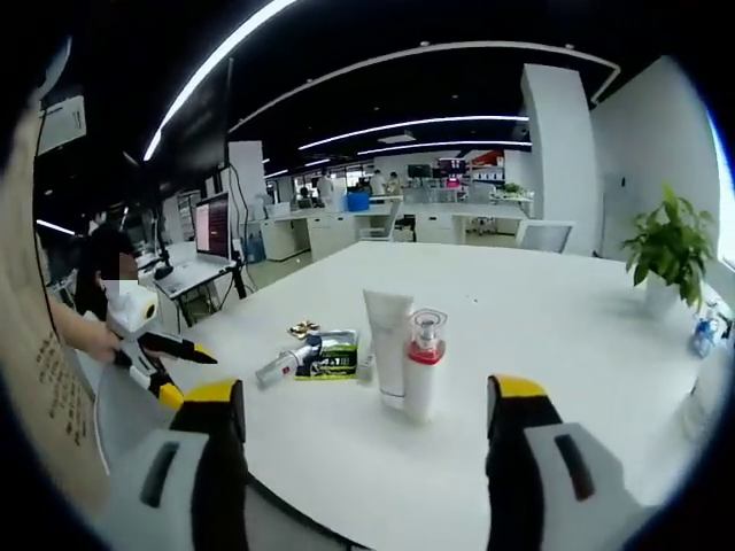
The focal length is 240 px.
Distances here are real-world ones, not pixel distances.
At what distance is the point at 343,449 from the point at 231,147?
201.41 inches

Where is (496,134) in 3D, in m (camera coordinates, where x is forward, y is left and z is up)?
(4.516, -3.177, 3.386)

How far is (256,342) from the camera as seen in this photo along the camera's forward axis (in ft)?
1.69

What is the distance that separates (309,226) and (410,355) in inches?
123.97

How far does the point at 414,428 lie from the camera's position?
10.91 inches

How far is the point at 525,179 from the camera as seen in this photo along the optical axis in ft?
15.20

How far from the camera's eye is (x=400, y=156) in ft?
17.73

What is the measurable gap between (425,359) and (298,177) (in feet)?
19.25

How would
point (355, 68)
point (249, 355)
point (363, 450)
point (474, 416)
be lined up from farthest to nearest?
point (355, 68) > point (249, 355) > point (474, 416) > point (363, 450)

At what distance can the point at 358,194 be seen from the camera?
3.07 metres

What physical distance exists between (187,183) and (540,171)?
2869mm

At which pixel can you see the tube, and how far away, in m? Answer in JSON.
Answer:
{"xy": [388, 346], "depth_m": 0.281}

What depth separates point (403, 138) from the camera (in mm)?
5053

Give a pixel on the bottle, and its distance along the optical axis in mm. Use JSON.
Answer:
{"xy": [423, 362], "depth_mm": 245}

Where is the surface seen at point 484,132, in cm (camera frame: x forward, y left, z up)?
(462.0, -287.3, 344.6)

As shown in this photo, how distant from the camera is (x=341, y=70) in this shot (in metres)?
2.17

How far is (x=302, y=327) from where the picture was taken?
0.57 meters

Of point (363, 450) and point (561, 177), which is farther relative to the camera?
point (561, 177)

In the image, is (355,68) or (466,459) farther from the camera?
(355,68)
